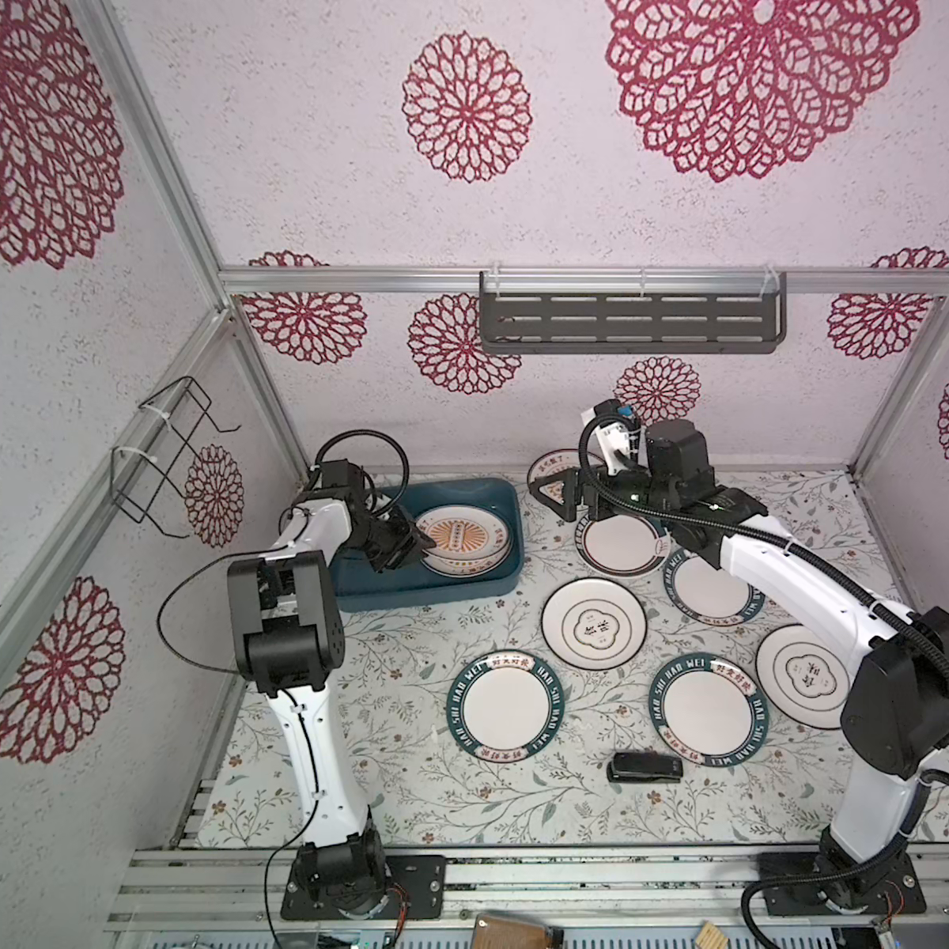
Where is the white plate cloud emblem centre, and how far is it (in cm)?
(591, 624), 100.5 cm
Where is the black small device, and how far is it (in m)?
(624, 766), 0.813 m
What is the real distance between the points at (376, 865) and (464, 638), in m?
0.378
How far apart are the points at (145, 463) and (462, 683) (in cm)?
53.1
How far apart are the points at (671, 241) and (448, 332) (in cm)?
40.7
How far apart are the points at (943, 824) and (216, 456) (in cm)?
123.3
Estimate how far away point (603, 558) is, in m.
1.087
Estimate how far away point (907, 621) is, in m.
0.498
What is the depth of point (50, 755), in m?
0.654
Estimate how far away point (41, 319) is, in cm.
63.9
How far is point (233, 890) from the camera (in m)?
0.763
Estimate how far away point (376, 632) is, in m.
1.002
